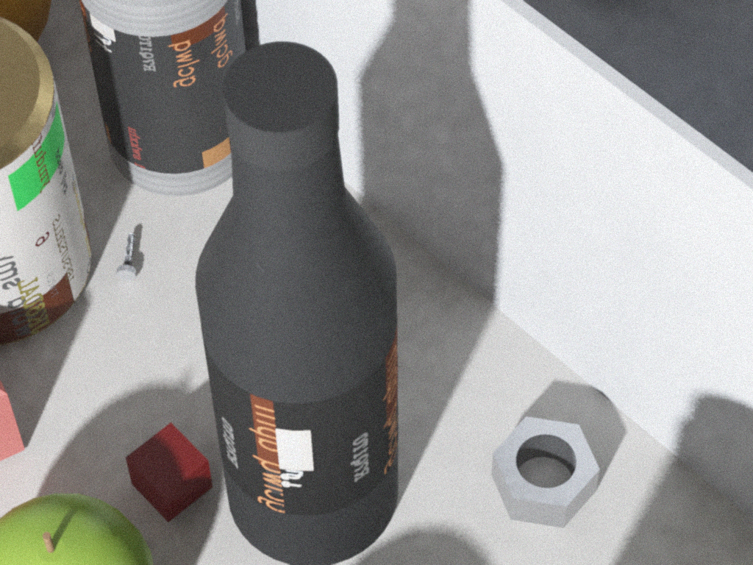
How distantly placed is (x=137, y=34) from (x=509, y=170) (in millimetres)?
137

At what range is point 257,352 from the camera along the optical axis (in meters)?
0.630

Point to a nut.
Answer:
[554,446]

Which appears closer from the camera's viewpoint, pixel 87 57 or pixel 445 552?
pixel 445 552

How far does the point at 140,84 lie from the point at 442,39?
0.413 ft

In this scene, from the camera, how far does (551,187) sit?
71.2cm

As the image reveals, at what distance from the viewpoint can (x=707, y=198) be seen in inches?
25.34

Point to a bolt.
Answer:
(126,268)

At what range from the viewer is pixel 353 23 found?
2.441ft

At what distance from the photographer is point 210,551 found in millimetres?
751

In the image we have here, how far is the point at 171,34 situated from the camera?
749 millimetres

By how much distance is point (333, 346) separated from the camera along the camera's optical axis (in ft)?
2.064

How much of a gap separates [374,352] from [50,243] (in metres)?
0.164

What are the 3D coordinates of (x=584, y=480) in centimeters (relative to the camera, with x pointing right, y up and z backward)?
(7.1, -6.8, -74.5)

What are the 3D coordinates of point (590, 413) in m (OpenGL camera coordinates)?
(0.076, -0.047, -0.778)

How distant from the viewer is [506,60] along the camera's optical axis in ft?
2.236

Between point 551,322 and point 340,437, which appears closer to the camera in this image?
point 340,437

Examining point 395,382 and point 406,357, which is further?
point 406,357

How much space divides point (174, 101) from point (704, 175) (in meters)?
0.223
